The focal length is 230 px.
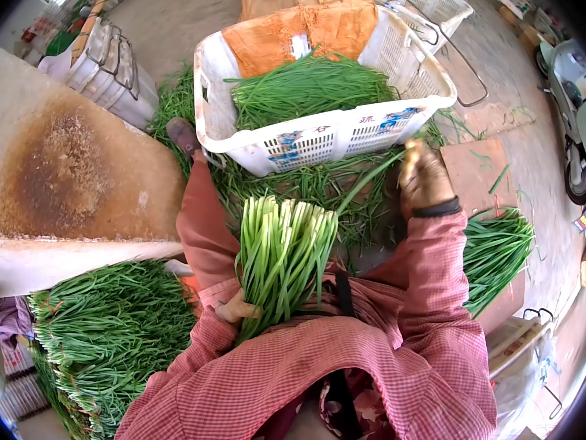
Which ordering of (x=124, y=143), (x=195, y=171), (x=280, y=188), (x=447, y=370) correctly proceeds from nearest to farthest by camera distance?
(x=447, y=370), (x=124, y=143), (x=195, y=171), (x=280, y=188)

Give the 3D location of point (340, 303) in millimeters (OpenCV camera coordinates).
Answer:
(87, 150, 378)

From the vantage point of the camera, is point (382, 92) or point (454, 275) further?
point (382, 92)

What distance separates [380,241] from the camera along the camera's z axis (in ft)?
2.572

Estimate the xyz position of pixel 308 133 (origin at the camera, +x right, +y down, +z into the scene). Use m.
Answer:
(0.037, -0.204, 0.502)

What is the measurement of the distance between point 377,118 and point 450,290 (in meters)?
0.422

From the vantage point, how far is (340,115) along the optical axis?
1.466 feet

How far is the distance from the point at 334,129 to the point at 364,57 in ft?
1.796

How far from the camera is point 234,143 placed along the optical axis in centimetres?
44.8

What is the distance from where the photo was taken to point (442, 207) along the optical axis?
0.809 ft

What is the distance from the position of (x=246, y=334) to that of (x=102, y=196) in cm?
39.5

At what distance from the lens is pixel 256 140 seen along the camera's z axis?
1.500ft

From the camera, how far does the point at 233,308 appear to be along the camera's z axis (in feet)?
1.087

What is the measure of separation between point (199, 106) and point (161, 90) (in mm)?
807

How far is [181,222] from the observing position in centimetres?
46.5

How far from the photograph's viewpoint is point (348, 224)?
31.30 inches

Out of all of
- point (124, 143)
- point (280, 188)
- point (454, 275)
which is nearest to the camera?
point (454, 275)

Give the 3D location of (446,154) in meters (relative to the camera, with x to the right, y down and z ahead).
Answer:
(0.416, -0.177, 0.485)

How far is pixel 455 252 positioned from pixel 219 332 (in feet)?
1.247

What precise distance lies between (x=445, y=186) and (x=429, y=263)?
10.7 centimetres

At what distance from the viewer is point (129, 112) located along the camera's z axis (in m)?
0.675

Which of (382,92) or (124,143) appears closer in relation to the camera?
(124,143)
